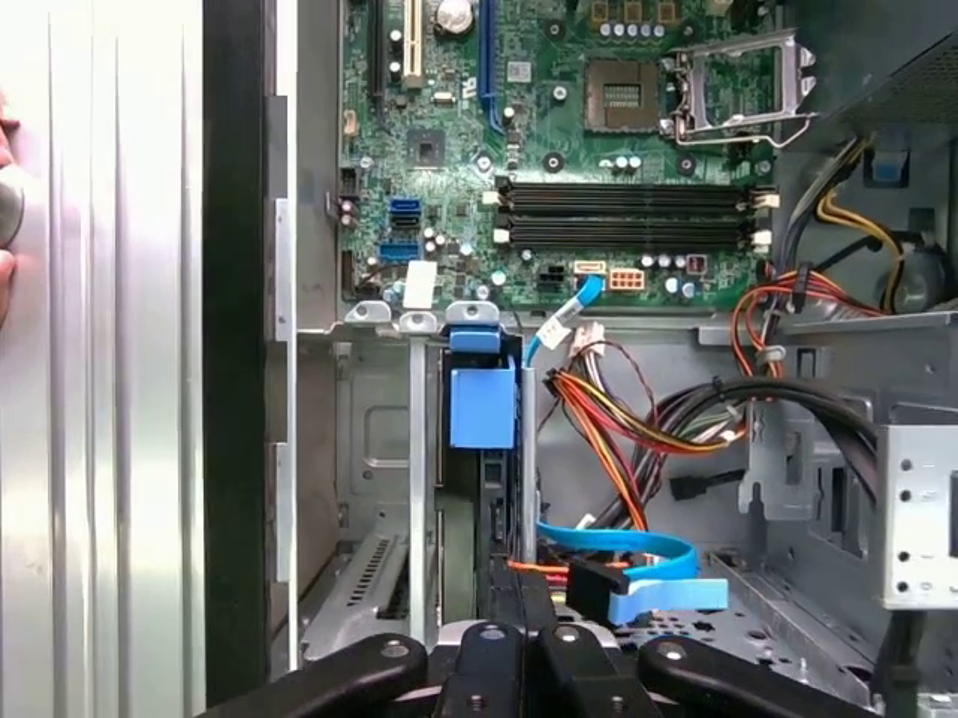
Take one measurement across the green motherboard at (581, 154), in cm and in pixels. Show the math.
Real span ≈ 24.4 cm
Endpoints: (342, 154), (773, 154)
Span in the image = 773 - 342 = 431 px
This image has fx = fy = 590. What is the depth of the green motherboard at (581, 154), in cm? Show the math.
Depth = focal length × real span / span in the image = 590 × 24.4 / 431 = 33.4 cm
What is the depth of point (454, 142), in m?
0.333
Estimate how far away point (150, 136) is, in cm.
34.9
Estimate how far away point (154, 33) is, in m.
0.345
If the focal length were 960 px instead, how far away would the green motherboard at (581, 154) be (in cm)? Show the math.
Depth = focal length × real span / span in the image = 960 × 24.4 / 431 = 54.3 cm
